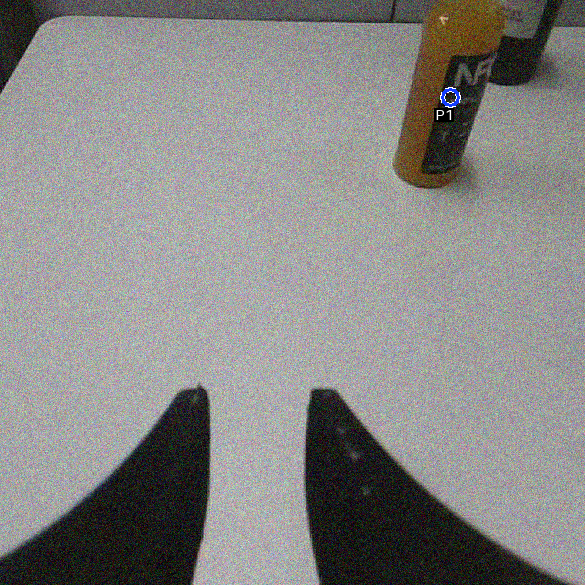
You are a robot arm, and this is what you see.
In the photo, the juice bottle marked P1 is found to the right of the gripper.
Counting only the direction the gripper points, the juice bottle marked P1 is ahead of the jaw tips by 0.359 meters.
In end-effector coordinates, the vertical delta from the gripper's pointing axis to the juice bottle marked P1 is 0.041 meters up.
